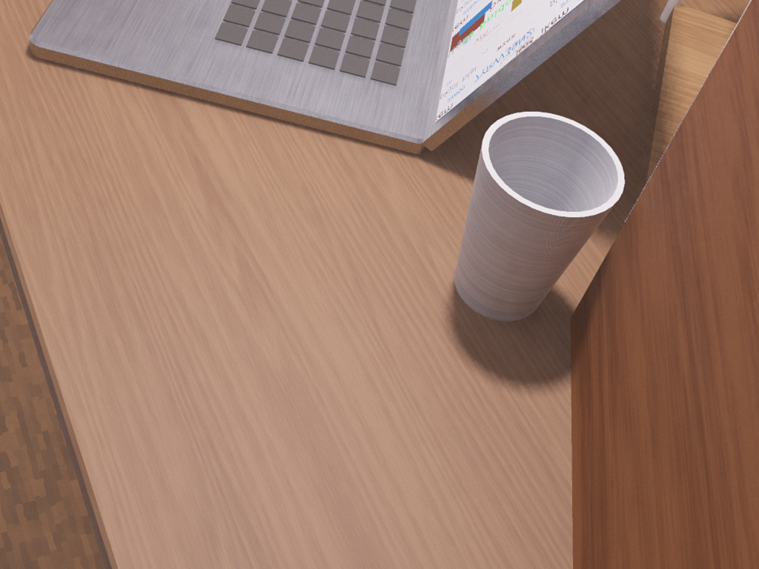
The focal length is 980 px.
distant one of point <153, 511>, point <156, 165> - point <156, 165>
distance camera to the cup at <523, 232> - 441 mm
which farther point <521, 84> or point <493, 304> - point <521, 84>
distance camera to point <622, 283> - 439 mm
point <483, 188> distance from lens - 446 mm
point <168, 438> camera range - 426 mm
